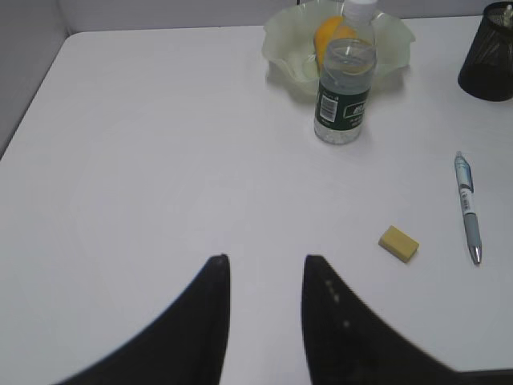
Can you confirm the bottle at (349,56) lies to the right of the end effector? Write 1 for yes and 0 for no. 1
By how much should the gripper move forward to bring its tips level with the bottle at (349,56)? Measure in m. 0.330 meters.
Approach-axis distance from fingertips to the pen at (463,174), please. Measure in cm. Approx. 31.7 centimeters.
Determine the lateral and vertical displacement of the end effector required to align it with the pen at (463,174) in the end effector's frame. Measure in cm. The sideways and vertical offset from the gripper's axis to the pen at (463,174) is 22.6 centimeters right and 7.9 centimeters down.
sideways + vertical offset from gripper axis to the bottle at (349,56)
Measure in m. The gripper should go 0.092 meters right and 0.047 meters up.
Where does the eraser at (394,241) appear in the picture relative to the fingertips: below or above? In the picture, the eraser at (394,241) is above the fingertips.
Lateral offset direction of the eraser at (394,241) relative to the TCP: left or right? Easy: right.
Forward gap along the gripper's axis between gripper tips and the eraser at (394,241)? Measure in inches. 9.5 inches.
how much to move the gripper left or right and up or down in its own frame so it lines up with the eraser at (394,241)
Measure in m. Aligning the claw with the eraser at (394,241) in the gripper frame takes 0.131 meters right and 0.120 meters down.
